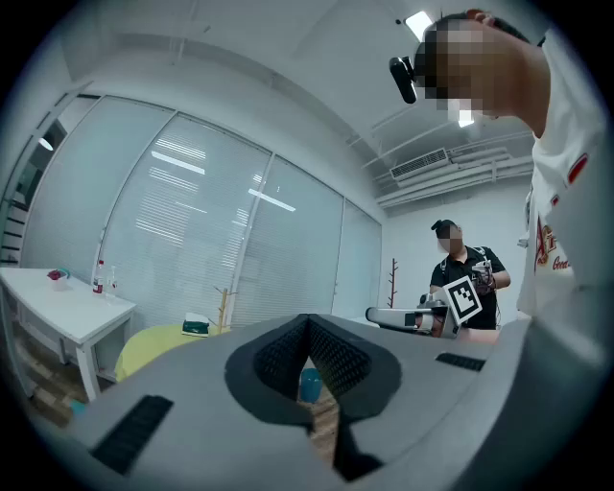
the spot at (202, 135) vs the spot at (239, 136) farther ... the spot at (239, 136)
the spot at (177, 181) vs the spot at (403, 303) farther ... the spot at (403, 303)
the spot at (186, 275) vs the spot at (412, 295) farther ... the spot at (412, 295)
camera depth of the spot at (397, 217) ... 97.7in
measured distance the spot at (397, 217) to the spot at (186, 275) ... 124.0in
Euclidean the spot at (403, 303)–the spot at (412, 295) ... 7.2in
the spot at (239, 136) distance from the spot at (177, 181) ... 28.9in
